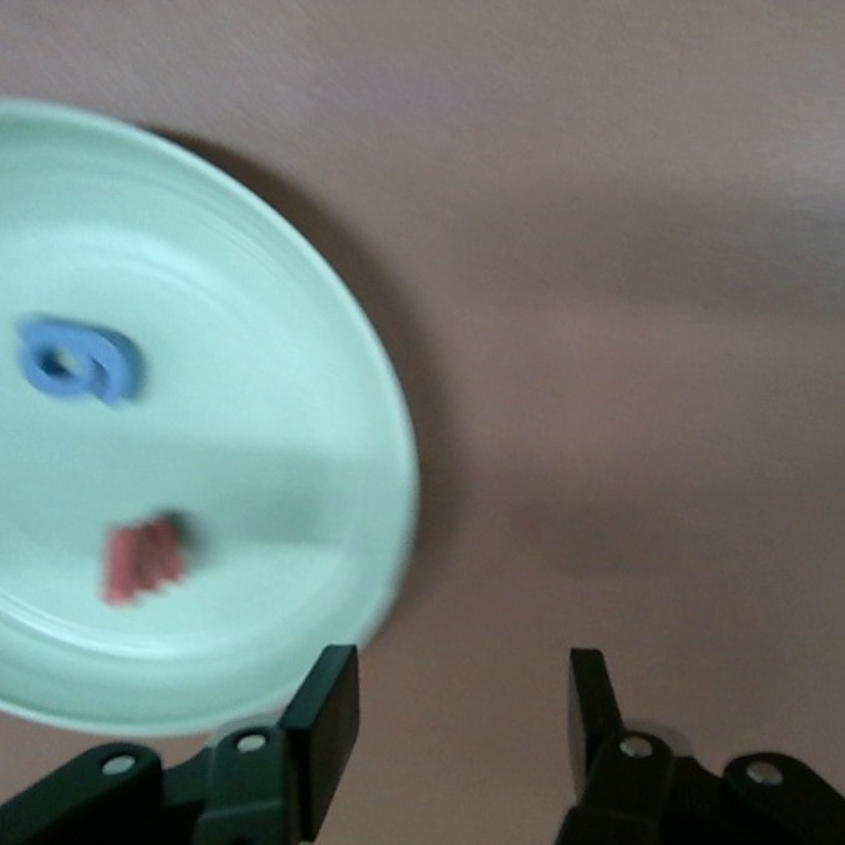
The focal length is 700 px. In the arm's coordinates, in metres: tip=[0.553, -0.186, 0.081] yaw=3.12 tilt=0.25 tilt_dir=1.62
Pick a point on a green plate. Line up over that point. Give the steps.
Green plate: pixel (266, 432)
Where the gripper would land: (470, 536)
Gap right in the image ≈ -0.065 m
Gap up in the image ≈ 0.043 m
Image right, in the arm's axes = (cos(yaw), sin(yaw)) = (cos(3.12), sin(3.12)) = (-1.000, 0.022)
Image up, in the arm's axes = (-sin(yaw), cos(yaw)) = (-0.022, -1.000)
Move = gap right * image right + gap up * image up = -0.065 * (-1.000, 0.022) + 0.043 * (-0.022, -1.000) = (0.064, -0.044) m
Target = tip + move = (0.553, -0.186) + (0.064, -0.044) = (0.617, -0.230) m
Distance to move = sqrt(0.064^2 + (-0.044)^2) = 0.078 m
Lined up to begin with (within 0.02 m)? 0.078 >= 0.02, so no
